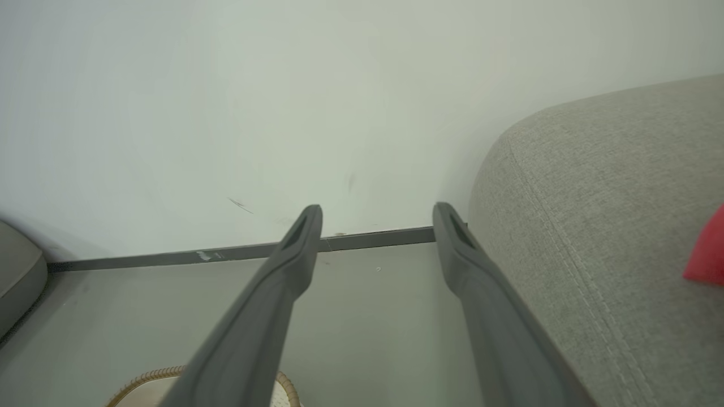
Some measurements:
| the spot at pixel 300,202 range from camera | 45.9 centimeters |
